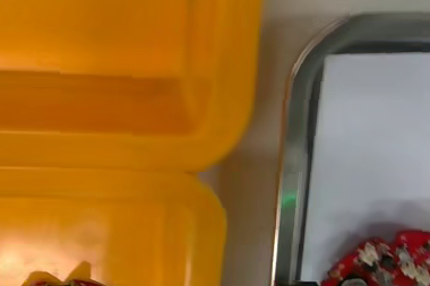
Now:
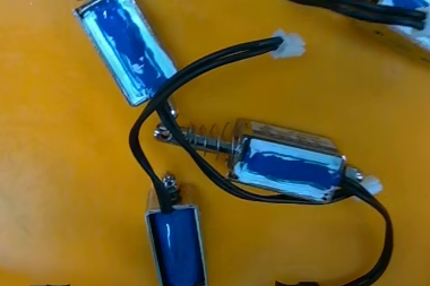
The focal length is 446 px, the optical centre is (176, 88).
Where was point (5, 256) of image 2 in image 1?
out of view
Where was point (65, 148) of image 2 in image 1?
out of view
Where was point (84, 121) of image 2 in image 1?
out of view
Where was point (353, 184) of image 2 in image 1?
out of view
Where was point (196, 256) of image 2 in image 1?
out of view
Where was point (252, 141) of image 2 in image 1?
out of view
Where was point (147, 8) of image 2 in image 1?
out of view
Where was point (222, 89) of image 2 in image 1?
out of view
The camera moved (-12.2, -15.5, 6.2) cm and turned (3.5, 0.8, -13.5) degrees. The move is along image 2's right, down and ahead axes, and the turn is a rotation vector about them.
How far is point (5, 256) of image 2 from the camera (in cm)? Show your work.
In image 1: out of view, so can't triangulate
Estimated depth ≈ 14.6 cm
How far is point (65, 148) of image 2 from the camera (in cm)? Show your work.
In image 1: out of view, so can't triangulate
Estimated depth ≈ 13.7 cm
